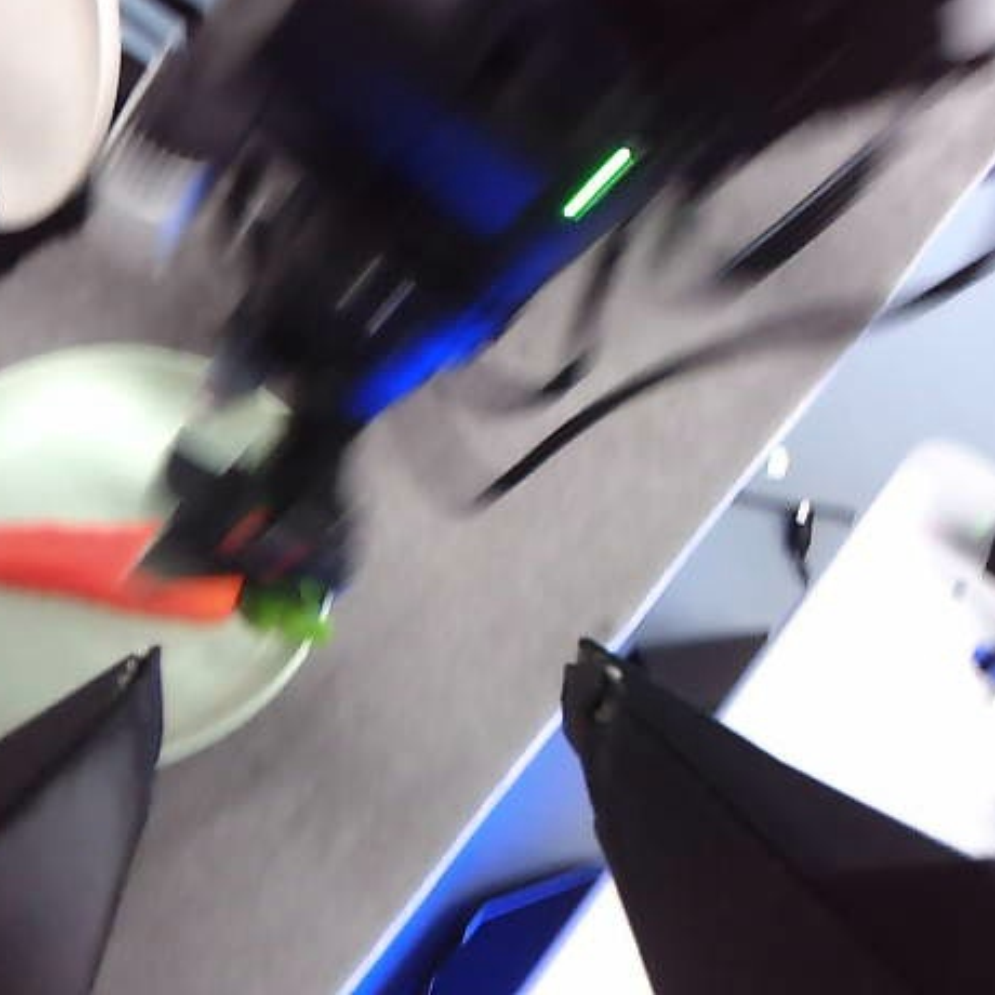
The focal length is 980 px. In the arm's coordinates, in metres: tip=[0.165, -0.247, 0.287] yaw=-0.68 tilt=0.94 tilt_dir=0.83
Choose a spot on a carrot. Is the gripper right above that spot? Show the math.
Carrot: at (40, 565)
Going straight down, the gripper lands at: (310, 961)
Gap right in the image ≈ -0.115 m
Gap up in the image ≈ 0.142 m
Image right, in the arm's axes = (cos(yaw), sin(yaw)) = (cos(-0.68), sin(-0.68)) = (0.778, -0.629)
Image up, in the arm's axes = (-sin(yaw), cos(yaw)) = (0.629, 0.778)
Move = gap right × image right + gap up × image up = -0.115 × (0.778, -0.629) + 0.142 × (0.629, 0.778) = (0.000, 0.183) m
Target = tip + move = (0.165, -0.247) + (0.000, 0.183) = (0.165, -0.064) m
Length of the move = √(0.000² + 0.183²) = 0.183 m
Lined up (within 0.02 m)? 0.183 ≥ 0.02, so no
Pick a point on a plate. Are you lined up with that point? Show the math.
Plate: at (20, 479)
Going straight down, the gripper lands at: (310, 961)
Gap right in the image ≈ -0.135 m
Gap up in the image ≈ 0.193 m
Image right, in the arm's axes = (cos(yaw), sin(yaw)) = (cos(-0.68), sin(-0.68)) = (0.778, -0.629)
Image up, in the arm's axes = (-sin(yaw), cos(yaw)) = (0.629, 0.778)
Move = gap right × image right + gap up × image up = -0.135 × (0.778, -0.629) + 0.193 × (0.629, 0.778) = (0.016, 0.235) m
Target = tip + move = (0.165, -0.247) + (0.016, 0.235) = (0.181, -0.012) m
Length of the move = √(0.016² + 0.235²) = 0.236 m
Lined up (within 0.02 m)? 0.236 ≥ 0.02, so no
